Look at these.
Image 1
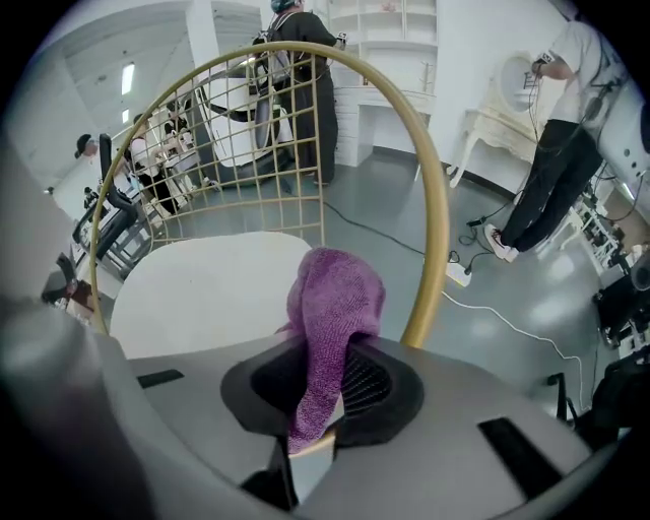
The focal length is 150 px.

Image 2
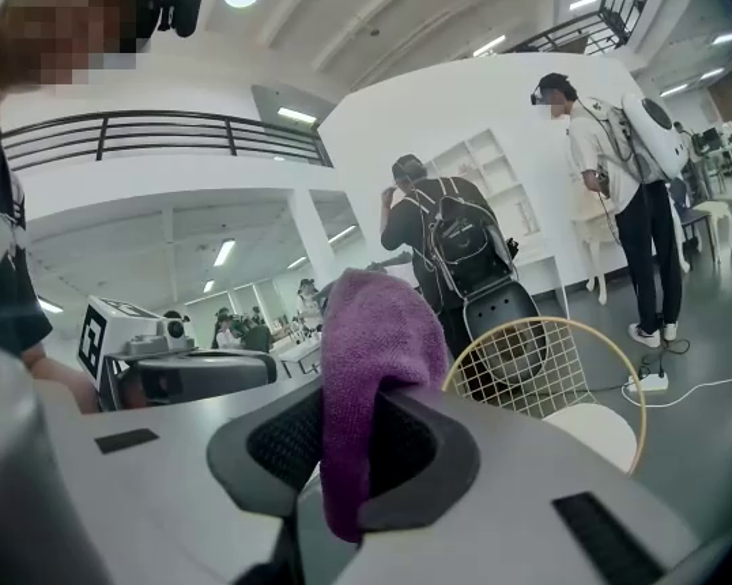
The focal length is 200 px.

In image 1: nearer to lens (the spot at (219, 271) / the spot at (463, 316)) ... The spot at (219, 271)
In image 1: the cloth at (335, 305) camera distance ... 0.09 metres
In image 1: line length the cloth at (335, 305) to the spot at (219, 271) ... 0.20 metres
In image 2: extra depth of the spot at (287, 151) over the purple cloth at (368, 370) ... 2.56 metres
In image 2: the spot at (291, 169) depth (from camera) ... 2.34 metres
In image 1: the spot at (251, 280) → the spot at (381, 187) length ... 1.27 metres
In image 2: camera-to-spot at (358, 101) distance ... 2.28 metres
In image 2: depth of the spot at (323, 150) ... 3.12 metres
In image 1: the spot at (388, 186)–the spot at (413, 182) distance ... 0.29 metres
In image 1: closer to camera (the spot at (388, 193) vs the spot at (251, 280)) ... The spot at (251, 280)
